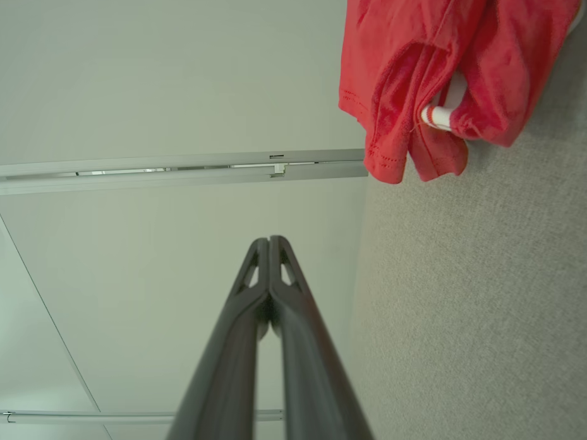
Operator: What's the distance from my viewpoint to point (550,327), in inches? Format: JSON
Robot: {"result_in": 6}
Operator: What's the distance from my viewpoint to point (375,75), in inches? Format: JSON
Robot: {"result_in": 6}
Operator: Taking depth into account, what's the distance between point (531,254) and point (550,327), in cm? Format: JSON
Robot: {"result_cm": 3}
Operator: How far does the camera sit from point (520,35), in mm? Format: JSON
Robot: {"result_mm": 117}
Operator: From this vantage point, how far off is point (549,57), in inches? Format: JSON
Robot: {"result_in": 5}
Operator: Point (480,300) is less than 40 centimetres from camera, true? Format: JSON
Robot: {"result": true}
